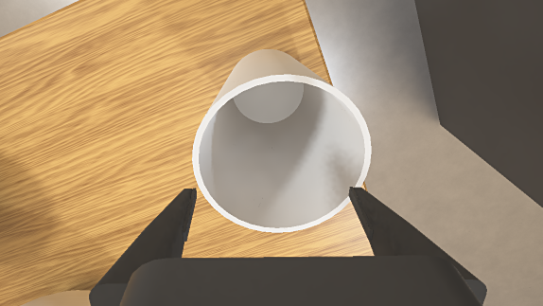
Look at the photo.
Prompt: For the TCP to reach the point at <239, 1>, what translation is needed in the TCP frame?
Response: left: 0.016 meters; up: 0.064 meters; forward: 0.141 meters

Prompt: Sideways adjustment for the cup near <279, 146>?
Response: right: 0.012 meters

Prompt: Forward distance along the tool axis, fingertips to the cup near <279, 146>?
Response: 0.104 meters

